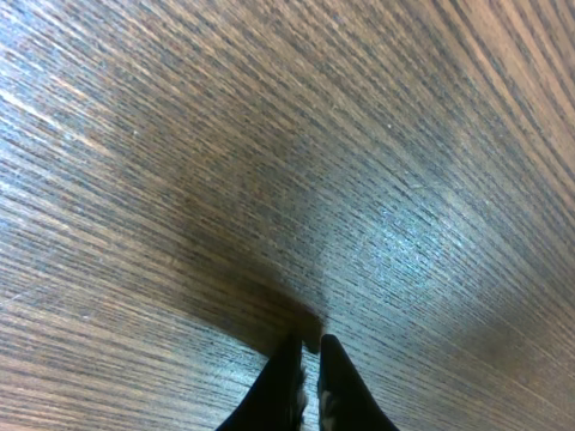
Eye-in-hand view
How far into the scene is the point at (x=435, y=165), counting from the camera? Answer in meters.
Somewhere near 0.084m.
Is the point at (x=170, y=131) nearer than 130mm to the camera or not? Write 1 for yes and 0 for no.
1
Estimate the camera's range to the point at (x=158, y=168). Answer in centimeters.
Somewhere near 7.1cm.
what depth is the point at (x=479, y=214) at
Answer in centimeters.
I'd say 9.3cm.
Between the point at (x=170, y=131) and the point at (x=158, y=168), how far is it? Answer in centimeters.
Looks like 0.7cm.
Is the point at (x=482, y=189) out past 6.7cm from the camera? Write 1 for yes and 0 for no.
1
